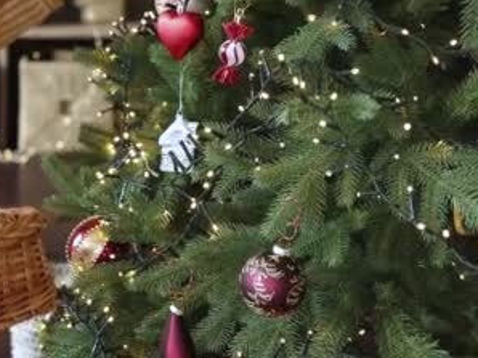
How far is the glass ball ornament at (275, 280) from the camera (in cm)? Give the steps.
Opposite edges: (275, 244), (275, 316)
Actual size ≈ 6.6 cm
Size in pixels = 316 − 244 = 72 px
Focal length ≈ 2500 px
Depth = focal length × actual size ÷ size in pixels = 2500 × 6.6 ÷ 72 = 229.2 cm
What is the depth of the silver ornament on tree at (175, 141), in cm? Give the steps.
Opposite edges: (179, 109), (171, 172)
Actual size ≈ 6.3 cm
Size in pixels = √((179 − 171)² + (172 − 109)²) = 64 px
Depth = focal length × actual size ÷ size in pixels = 2500 × 6.3 ÷ 64 = 246.1 cm
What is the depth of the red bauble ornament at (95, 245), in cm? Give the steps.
Opposite edges: (66, 257), (107, 223)
Actual size ≈ 5.5 cm
Size in pixels = √((107 − 66)² + (257 − 223)²) = 53 px
Depth = focal length × actual size ÷ size in pixels = 2500 × 5.5 ÷ 53 = 259.4 cm
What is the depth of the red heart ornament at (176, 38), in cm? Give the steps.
Opposite edges: (179, 11), (179, 60)
Actual size ≈ 4.7 cm
Size in pixels = 60 − 11 = 49 px
Depth = focal length × actual size ÷ size in pixels = 2500 × 4.7 ÷ 49 = 239.8 cm
